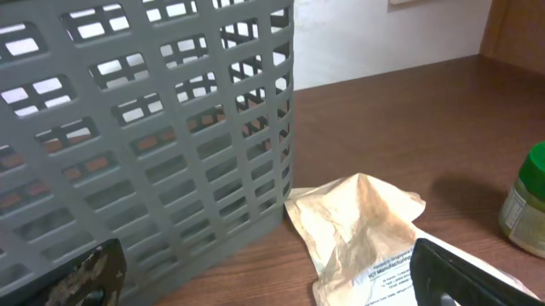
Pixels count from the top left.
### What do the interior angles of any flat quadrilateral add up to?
They add up to 360 degrees.

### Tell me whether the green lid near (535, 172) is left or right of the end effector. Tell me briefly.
right

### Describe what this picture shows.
A grey perforated plastic basket stands on a brown wooden surface beside a crumpled beige packet, with a green-lidded container at the right edge and dark gripper tips at the bottom.

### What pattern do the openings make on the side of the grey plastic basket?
The openings form a regular grid of rounded rectangular holes.

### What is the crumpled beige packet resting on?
A brown wooden surface.

